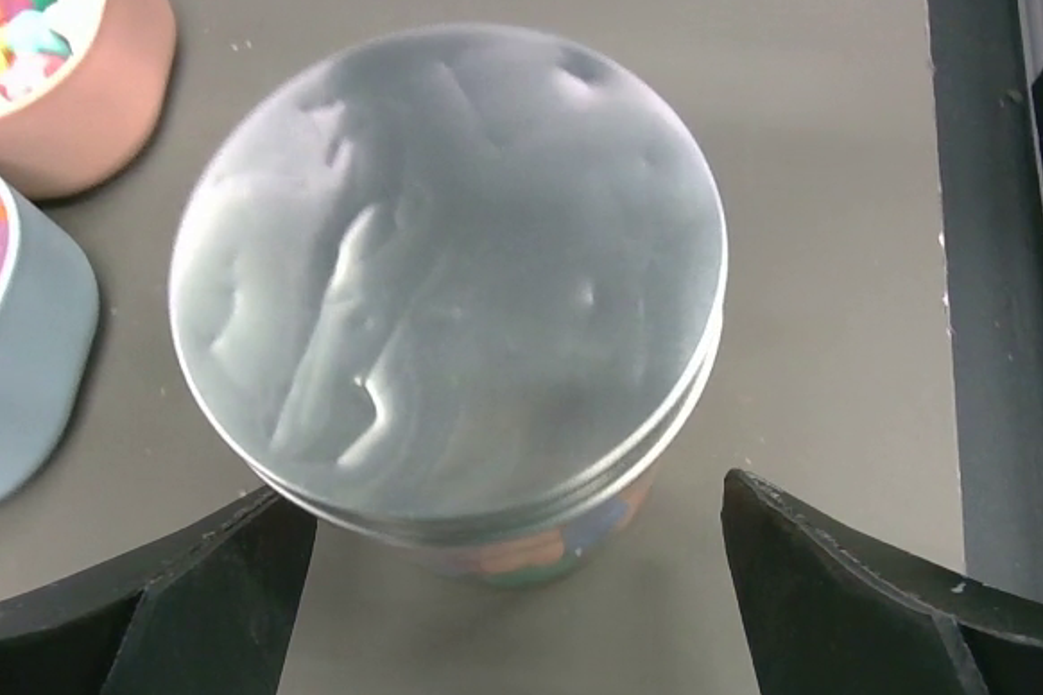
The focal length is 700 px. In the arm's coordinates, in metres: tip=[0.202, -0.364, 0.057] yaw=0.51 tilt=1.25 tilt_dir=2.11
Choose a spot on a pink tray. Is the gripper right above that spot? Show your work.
Pink tray: pixel (90, 113)
Where the gripper would land: (515, 490)
Error right in the picture ≈ -0.135 m
Error up in the picture ≈ 0.126 m
Picture right, in the arm's axes = (cos(yaw), sin(yaw)) = (cos(0.51), sin(0.51)) = (0.873, 0.488)
Picture up, in the arm's axes = (-sin(yaw), cos(yaw)) = (-0.488, 0.873)
Move = error right × picture right + error up × picture up = -0.135 × (0.873, 0.488) + 0.126 × (-0.488, 0.873) = (-0.179, 0.044) m
Target = tip + move = (0.202, -0.364) + (-0.179, 0.044) = (0.023, -0.320) m
Length of the move = √((-0.179)² + 0.044²) = 0.184 m
Lined up (within 0.02 m)? 0.184 ≥ 0.02, so no
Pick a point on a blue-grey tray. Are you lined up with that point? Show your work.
Blue-grey tray: pixel (36, 400)
Where the gripper would land: (515, 490)
Error right in the picture ≈ -0.138 m
Error up in the picture ≈ 0.035 m
Picture right, in the arm's axes = (cos(yaw), sin(yaw)) = (cos(0.51), sin(0.51)) = (0.873, 0.488)
Picture up, in the arm's axes = (-sin(yaw), cos(yaw)) = (-0.488, 0.873)
Move = error right × picture right + error up × picture up = -0.138 × (0.873, 0.488) + 0.035 × (-0.488, 0.873) = (-0.138, -0.037) m
Target = tip + move = (0.202, -0.364) + (-0.138, -0.037) = (0.064, -0.401) m
Length of the move = √((-0.138)² + (-0.037)²) = 0.143 m
Lined up (within 0.02 m)? 0.143 ≥ 0.02, so no
